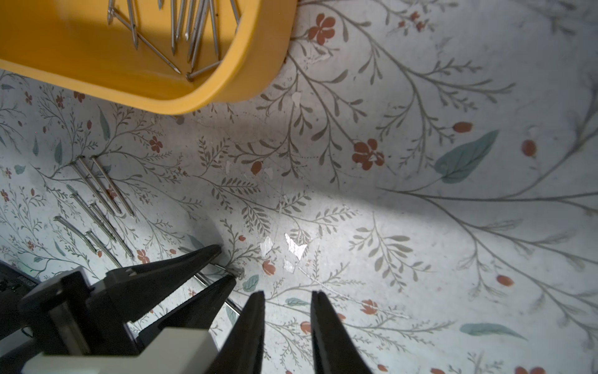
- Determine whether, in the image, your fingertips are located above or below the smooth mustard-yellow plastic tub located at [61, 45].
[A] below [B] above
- [A] below
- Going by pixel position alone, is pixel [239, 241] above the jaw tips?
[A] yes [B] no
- [A] yes
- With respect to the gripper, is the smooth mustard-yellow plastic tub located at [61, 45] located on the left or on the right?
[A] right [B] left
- [B] left
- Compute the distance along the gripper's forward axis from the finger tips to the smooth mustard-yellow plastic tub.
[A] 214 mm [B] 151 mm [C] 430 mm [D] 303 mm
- [B] 151 mm
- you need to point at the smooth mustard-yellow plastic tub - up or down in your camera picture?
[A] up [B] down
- [A] up
